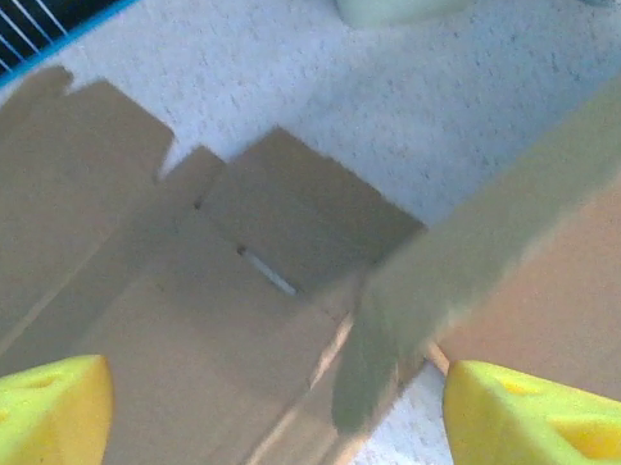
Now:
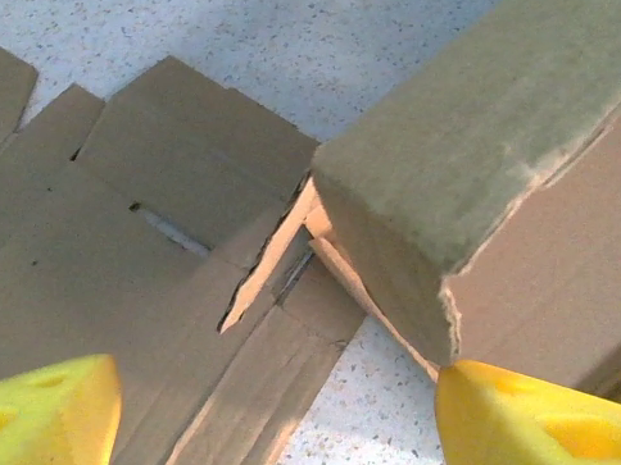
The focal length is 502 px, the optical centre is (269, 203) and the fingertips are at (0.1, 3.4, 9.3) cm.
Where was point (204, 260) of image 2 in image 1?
[294, 300]
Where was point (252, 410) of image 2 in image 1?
[321, 427]
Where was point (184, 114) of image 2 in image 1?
[285, 177]
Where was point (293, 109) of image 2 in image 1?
[367, 170]
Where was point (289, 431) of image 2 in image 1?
[347, 446]
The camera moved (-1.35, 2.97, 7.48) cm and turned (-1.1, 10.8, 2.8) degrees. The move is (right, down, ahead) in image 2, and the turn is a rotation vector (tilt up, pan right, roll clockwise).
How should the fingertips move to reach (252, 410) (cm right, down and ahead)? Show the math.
In image 1: (321, 427)
Lens distortion: small, but there's too little parallax to triangulate reliably
Depth ≈ 27.6 cm
Right of the camera = (x - centre x) · depth / focal length = (252 - 269) · 27.6 / 502 = -0.9 cm
Down from the camera = (y - centre y) · depth / focal length = (410 - 203) · 27.6 / 502 = 11.4 cm
From the fingertips = (right, down, depth) - fingertips = (-0.9, 11.4, 27.6) - (0.1, 3.4, 9.3) = (-1.0, 8.0, 18.3) cm
Is that point where the fingertips would close? no
